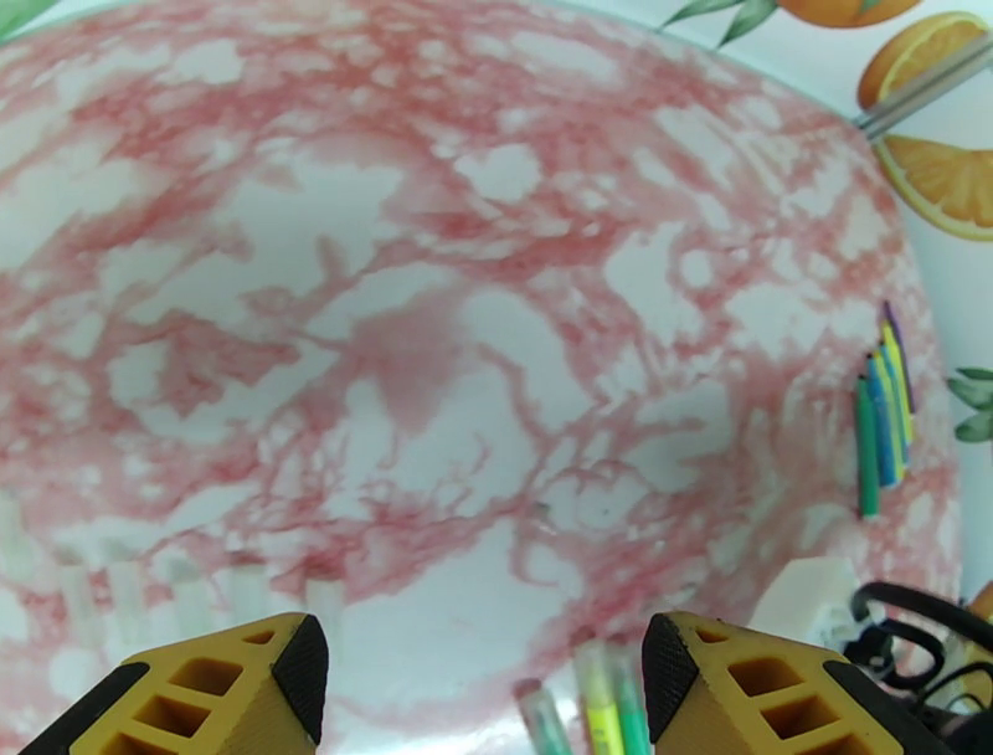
Q: Project the fingertip-to-blue pen located at [884, 438] vector onto the approach axis: how long is it?
A: 22.8 cm.
Q: How much do the fingers need to go left or right to get in line with the blue pen located at [884, 438]?
A: Right: 34.4 cm.
Q: Give the horizontal offset in the image from the fingertips to the green pen located at [622, 664].
A: Right: 6.9 cm.
Q: Gripper frame: the green pen located at [622, 664]'s up/down offset from the tool axis?
A: Down: 15.3 cm.
